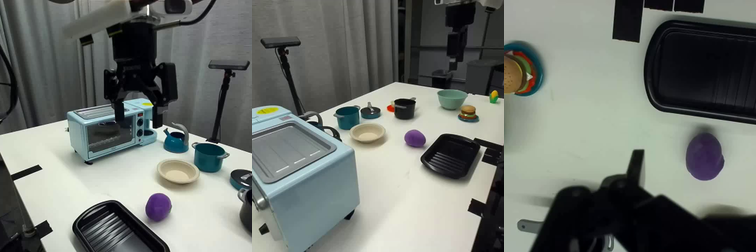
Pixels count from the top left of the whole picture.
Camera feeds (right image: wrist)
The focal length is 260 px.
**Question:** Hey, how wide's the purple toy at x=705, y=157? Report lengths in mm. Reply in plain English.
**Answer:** In reality, the purple toy at x=705, y=157 is 66 millimetres wide.

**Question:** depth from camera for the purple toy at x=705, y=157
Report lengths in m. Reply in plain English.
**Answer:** The camera is separated from the purple toy at x=705, y=157 by 0.446 metres.

